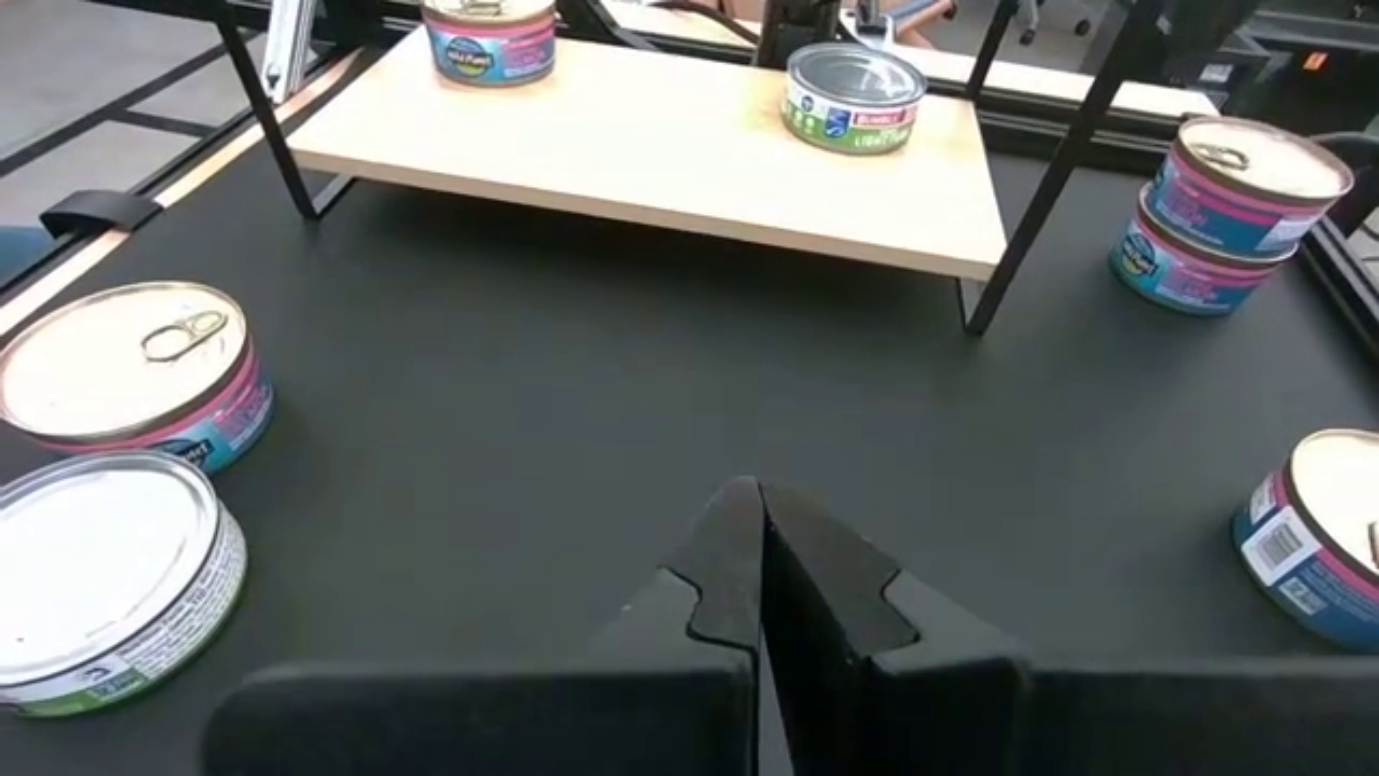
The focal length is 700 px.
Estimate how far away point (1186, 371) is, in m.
0.380
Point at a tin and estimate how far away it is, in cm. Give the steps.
Location: (121, 539)
Edges: (123, 453), (123, 699)
Size in the image = 699 - 453 = 246 px
Physical size ≈ 8.5 cm
Distance from the camera = focal length * physical size / size in the image = 700 * 8.5 / 246 = 24.2 cm
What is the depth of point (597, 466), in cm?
30.9
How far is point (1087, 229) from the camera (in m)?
0.470
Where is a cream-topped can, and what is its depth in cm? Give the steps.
Location: (1304, 527)
Edges: (1305, 438), (1305, 626)
Size in the image = 626 - 438 = 188 px
Physical size ≈ 7.5 cm
Distance from the camera = focal length * physical size / size in the image = 700 * 7.5 / 188 = 27.9 cm
